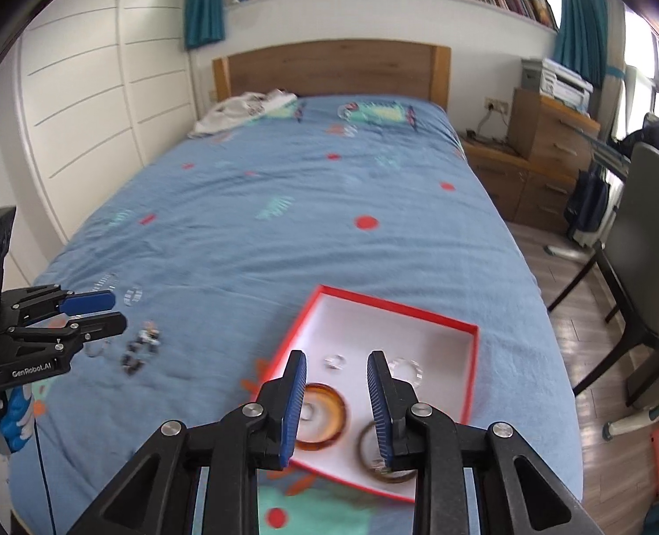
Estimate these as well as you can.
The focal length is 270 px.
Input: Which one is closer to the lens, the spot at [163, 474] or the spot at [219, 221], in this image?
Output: The spot at [163, 474] is in front.
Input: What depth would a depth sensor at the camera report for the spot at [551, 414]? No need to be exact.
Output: Looks like 211 mm.
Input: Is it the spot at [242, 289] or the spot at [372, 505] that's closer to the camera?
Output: The spot at [372, 505] is in front.
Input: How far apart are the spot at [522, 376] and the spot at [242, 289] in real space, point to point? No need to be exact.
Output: About 408 mm.
